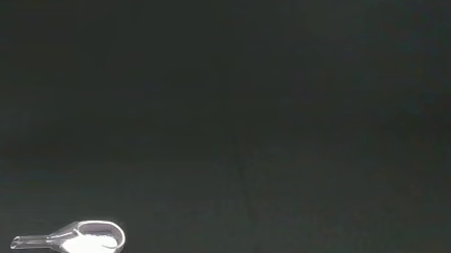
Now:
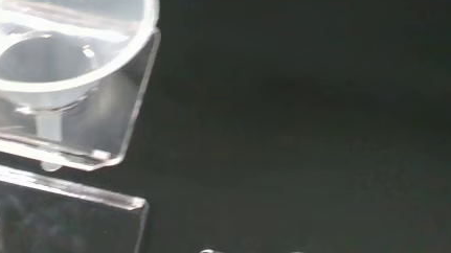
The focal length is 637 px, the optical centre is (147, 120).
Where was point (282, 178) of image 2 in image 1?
[66, 187]
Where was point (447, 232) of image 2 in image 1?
[176, 195]
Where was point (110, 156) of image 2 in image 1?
out of view
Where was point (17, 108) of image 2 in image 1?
out of view
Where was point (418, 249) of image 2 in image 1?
[158, 208]
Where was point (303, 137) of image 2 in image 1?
[79, 161]
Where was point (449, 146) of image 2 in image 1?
[174, 147]
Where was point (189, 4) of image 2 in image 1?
out of view
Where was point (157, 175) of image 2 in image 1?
out of view
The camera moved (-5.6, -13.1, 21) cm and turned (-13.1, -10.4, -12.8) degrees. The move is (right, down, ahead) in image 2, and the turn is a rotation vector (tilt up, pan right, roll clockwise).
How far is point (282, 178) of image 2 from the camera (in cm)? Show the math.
Match in image 1: (66, 187)
Lens distortion: small
With the camera's turn undone = (66, 187) rotated by (13.1, 10.4, 12.8) degrees = (185, 35)
Disparity in y = 35 - 178 = -143 px
Pixels from centre = 35 - 120 = -85 px
Depth = (focal length · move down - pixels from centre · move ahead) / disparity = (637 · (-13.1) - (-85) · 21) / (-143) = (-8344.7 - (-1785)) / (-143) = -6559.7 / (-143) = 45.9 cm
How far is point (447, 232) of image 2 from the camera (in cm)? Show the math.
Match in image 1: (176, 195)
Lens distortion: small
With the camera's turn undone = (176, 195) rotated by (13.1, 10.4, 12.8) degrees = (292, 67)
Disparity in y = 67 - 232 = -165 px
Pixels from centre = 67 - 120 = -53 px
Depth = (focal length · move down - pixels from centre · move ahead) / disparity = (637 · (-13.1) - (-53) · 21) / (-165) = (-8344.7 - (-1113)) / (-165) = -7231.7 / (-165) = 43.8 cm
